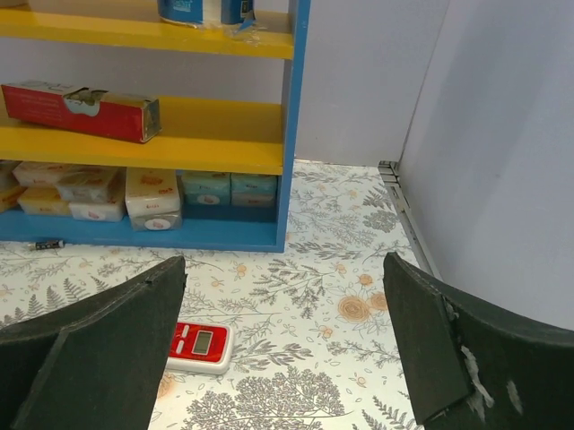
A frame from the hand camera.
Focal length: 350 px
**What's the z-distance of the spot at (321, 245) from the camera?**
Close to 53.0 cm.

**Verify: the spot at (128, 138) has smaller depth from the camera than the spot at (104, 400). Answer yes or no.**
No

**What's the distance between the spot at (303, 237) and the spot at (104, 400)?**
~46.1 cm

